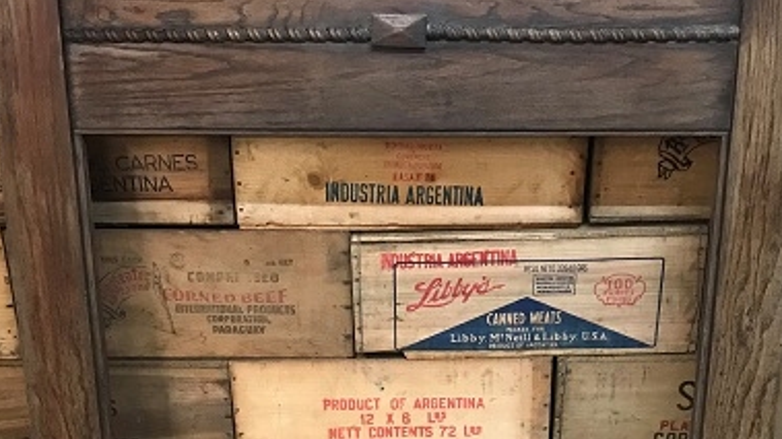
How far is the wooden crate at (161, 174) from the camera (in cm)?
151.6
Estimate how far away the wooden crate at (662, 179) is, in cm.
150.0
